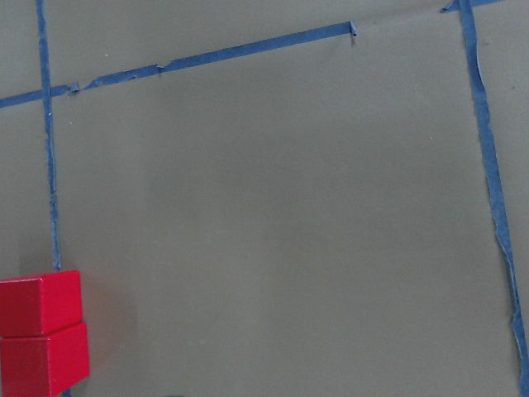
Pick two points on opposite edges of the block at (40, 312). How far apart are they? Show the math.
Physical size ≈ 5.1 cm
Opposite edges: (36, 274), (43, 335)
Size in the image = √((43 − 36)² + (335 − 274)²) = 61 px
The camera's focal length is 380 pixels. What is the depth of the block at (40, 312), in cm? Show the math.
Depth = focal length × physical size ÷ size in the image = 380 × 5.1 ÷ 61 = 31.8 cm
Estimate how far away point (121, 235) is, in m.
0.365
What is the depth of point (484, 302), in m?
0.296
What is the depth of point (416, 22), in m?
0.319
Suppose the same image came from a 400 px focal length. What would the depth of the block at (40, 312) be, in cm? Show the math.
Depth = focal length × physical size ÷ size in the image = 400 × 5.1 ÷ 61 = 33.4 cm
